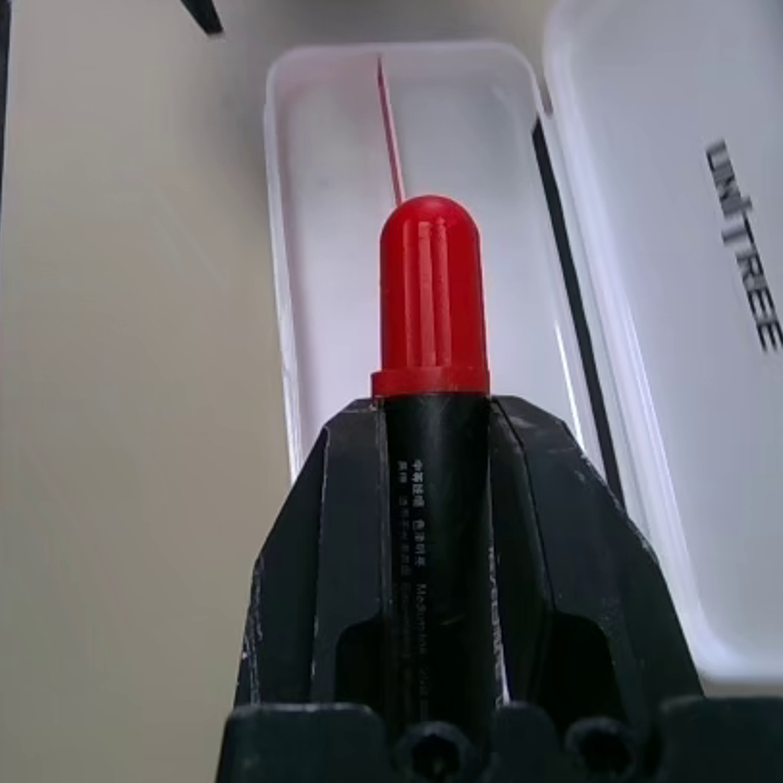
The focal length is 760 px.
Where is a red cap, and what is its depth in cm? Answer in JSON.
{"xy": [434, 351], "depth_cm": 11.6}
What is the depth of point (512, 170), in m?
0.239
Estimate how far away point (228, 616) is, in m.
0.193
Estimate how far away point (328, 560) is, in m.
0.085
